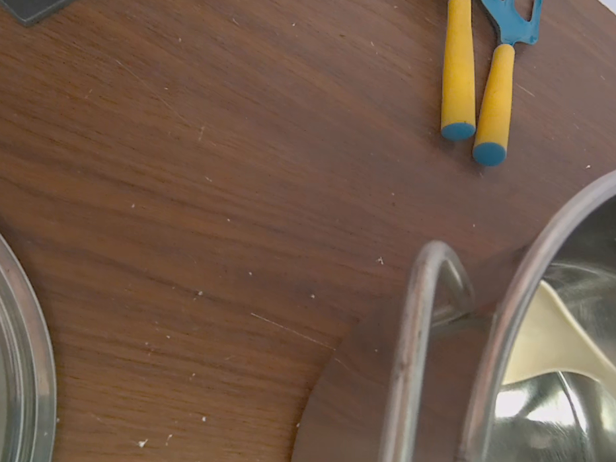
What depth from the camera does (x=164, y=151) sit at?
281 mm

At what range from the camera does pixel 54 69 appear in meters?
0.27

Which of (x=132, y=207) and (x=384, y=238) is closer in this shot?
(x=132, y=207)

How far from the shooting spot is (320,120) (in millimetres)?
327

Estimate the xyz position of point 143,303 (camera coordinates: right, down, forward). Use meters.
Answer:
(-0.087, 0.038, 0.251)

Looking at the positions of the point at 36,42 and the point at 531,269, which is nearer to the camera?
the point at 531,269

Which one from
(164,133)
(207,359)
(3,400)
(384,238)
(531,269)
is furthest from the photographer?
(384,238)

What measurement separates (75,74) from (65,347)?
0.14 m

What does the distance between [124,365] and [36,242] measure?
0.07 meters

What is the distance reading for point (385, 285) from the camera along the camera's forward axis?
0.31 m

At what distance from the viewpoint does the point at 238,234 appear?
0.28m

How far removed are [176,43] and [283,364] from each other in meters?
0.20

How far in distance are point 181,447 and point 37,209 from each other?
135mm

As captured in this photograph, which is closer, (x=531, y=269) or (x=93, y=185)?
(x=531, y=269)

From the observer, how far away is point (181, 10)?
0.31m

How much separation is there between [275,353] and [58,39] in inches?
8.01

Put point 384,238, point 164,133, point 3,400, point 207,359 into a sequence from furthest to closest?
1. point 384,238
2. point 164,133
3. point 207,359
4. point 3,400

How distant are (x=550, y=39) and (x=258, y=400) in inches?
17.49

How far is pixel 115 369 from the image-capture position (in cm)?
23.7

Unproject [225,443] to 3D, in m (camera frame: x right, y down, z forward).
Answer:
(-0.044, 0.110, 0.243)

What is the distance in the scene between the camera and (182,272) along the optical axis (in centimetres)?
26.3

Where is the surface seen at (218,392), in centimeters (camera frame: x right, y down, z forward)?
(-4.9, 8.6, 25.0)

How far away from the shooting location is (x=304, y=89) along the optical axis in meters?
0.33
